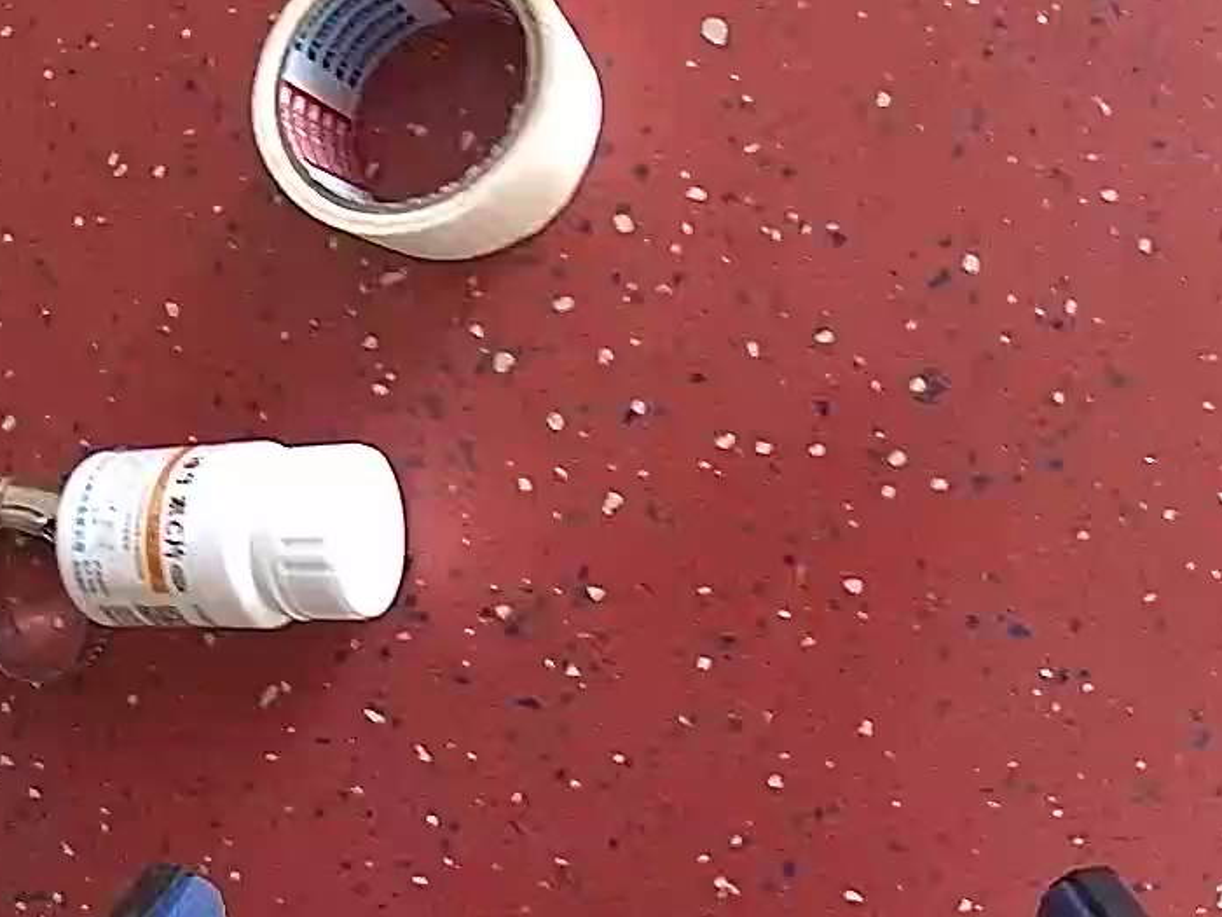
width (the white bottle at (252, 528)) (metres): 0.031
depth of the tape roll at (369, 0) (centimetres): 16.2
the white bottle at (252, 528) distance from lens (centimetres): 16.6
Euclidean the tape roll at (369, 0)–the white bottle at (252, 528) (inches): 3.6
